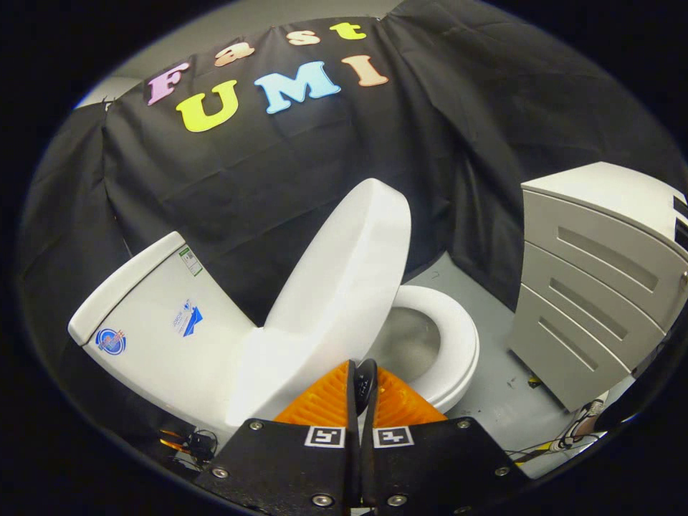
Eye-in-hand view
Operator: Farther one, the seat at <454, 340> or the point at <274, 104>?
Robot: the point at <274, 104>
